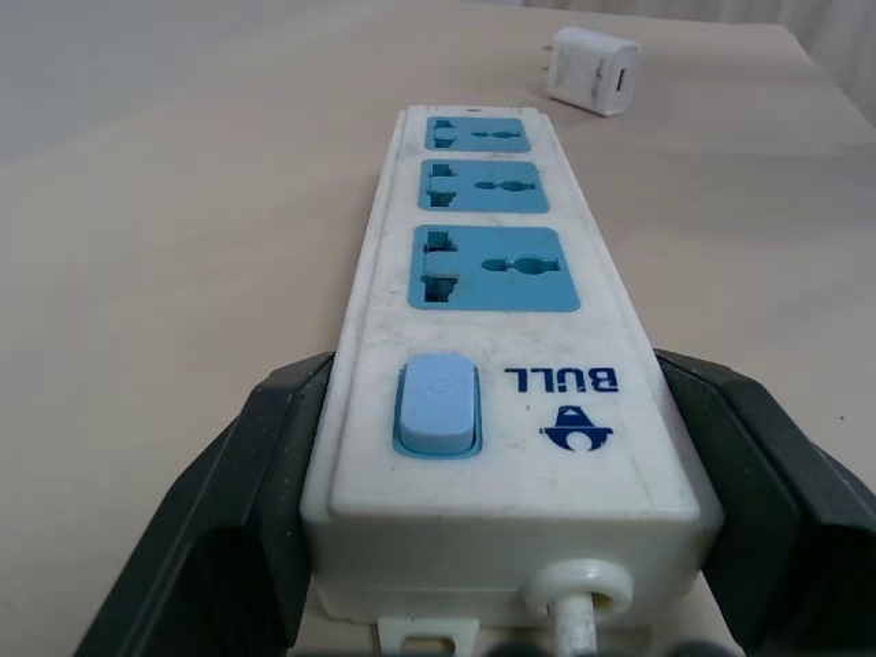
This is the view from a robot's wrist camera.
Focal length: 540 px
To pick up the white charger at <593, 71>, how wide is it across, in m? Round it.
0.05 m

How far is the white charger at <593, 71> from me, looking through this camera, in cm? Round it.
27 cm

